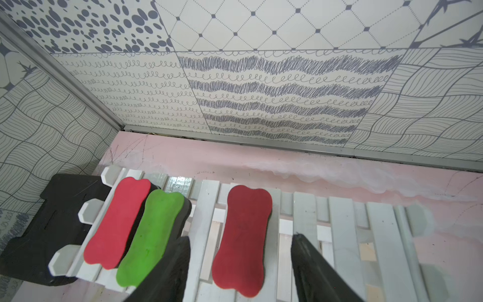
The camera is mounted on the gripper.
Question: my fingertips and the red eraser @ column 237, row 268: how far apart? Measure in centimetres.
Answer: 4.5 centimetres.

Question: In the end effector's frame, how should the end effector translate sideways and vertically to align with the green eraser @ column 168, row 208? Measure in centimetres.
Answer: Left by 6.3 centimetres and down by 2.3 centimetres.

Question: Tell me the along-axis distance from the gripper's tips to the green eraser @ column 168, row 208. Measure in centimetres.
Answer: 4.8 centimetres.

